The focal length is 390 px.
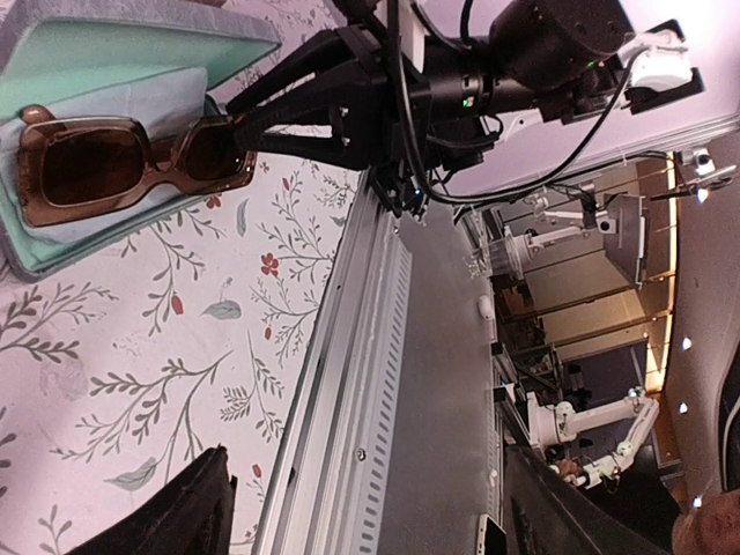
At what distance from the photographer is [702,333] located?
3.158 m

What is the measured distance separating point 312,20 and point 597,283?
486.8cm

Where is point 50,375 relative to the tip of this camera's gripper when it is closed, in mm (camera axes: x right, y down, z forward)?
(-129, -10, 28)

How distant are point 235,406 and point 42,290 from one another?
0.396 ft

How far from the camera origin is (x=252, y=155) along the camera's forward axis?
23.4cm

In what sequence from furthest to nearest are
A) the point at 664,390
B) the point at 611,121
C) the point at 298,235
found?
the point at 664,390 > the point at 611,121 > the point at 298,235

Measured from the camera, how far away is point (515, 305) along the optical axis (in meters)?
4.914

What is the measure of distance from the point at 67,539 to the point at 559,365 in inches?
144.54

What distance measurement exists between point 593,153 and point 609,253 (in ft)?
1.060

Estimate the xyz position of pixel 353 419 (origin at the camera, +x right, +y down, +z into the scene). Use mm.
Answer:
(-11, 116, 297)

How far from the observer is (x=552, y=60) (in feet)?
0.544

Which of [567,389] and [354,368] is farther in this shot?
[567,389]

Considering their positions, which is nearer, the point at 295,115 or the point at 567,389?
the point at 295,115

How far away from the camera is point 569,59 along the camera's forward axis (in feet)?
0.521

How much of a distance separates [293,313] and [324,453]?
102 mm

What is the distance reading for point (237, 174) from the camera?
0.226 metres

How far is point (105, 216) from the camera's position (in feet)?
0.514

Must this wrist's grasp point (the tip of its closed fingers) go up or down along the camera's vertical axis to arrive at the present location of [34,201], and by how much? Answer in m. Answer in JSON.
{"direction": "up", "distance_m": 0.080}

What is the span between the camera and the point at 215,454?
8.7 cm

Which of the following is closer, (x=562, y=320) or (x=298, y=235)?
(x=298, y=235)

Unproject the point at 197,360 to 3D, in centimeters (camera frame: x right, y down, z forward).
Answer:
(-9.0, 4.7, 19.3)

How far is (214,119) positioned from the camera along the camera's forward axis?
19.7 centimetres

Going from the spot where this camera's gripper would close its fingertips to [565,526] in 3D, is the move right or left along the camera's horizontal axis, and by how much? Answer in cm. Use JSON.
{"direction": "right", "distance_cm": 3.8}

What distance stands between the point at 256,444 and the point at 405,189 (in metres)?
0.416

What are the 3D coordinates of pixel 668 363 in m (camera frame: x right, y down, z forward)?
(3.903, 1.183, 3.972)

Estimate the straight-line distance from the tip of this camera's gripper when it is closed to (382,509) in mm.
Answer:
246

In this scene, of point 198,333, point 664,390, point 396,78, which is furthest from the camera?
point 664,390
